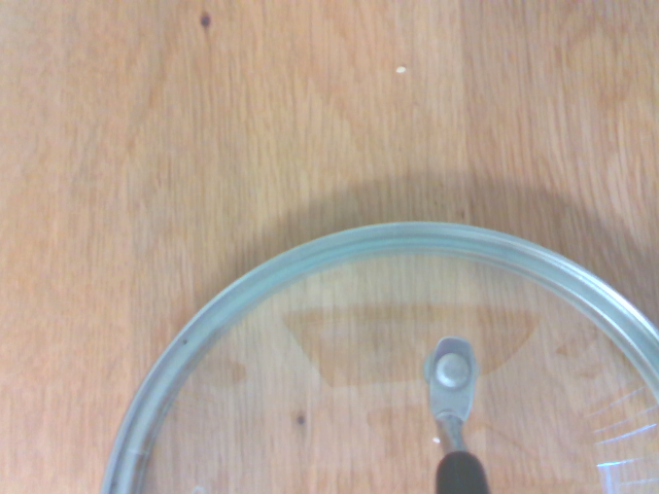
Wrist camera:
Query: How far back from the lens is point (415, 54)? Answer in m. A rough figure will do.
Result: around 0.20 m
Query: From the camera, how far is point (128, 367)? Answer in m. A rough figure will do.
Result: around 0.20 m
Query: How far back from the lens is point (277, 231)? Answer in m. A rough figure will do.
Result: around 0.20 m
